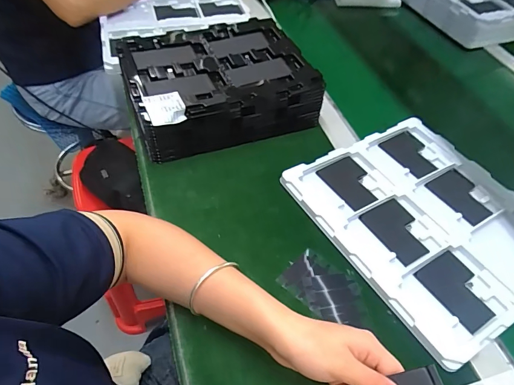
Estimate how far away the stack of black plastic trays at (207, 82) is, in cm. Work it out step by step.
Endpoints: (133, 118), (322, 75)
Physical size ≈ 32.5 cm
Size in pixels = √((322 - 133)² + (118 - 75)²) = 194 px
Focal length ≈ 350 px
Depth = focal length × physical size / size in pixels = 350 × 32.5 / 194 = 58.6 cm
